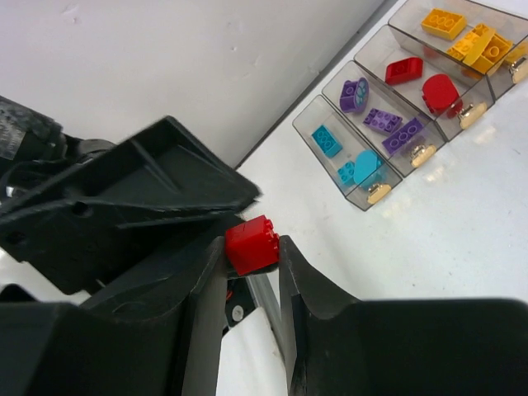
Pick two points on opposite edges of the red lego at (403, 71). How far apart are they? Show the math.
Physical size ≈ 3.9 cm
Edges: (400, 60), (407, 81)
Apparent size = sqrt((407 - 400)^2 + (81 - 60)^2) = 22 px
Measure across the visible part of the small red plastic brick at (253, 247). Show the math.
Physical size ≈ 2.2 cm
Edges: (243, 222), (261, 267)
Apparent size = sqrt((261 - 243)^2 + (267 - 222)^2) = 48 px
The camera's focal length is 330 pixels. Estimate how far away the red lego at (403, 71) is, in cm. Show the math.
Distance = focal length * physical size / apparent size = 330 * 3.9 / 22 = 58.5 cm
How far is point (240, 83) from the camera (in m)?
0.746
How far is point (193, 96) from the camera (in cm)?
72.3
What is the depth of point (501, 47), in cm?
43.9
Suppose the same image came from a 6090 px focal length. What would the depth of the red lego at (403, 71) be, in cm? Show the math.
Distance = focal length * physical size / apparent size = 6090 * 3.9 / 22 = 1079.6 cm
